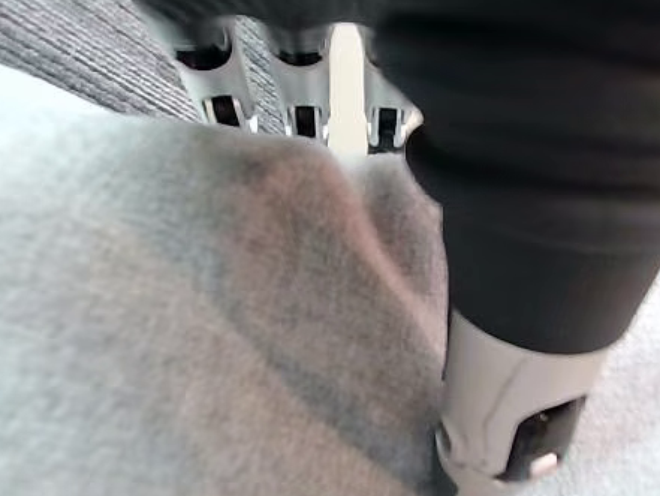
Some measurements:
Point [608, 303] appears at a camera distance of 6.2 cm.
In this photo, of the cushion at [124, 403] and point [425, 159], the one closer to the camera is point [425, 159].
In this image, the depth of point [214, 330] is roughly 10.2 cm.
The distance from the camera to point [267, 459] comes out to 9.1 cm.
From the lens, point [524, 364] is about 6.9 cm away.
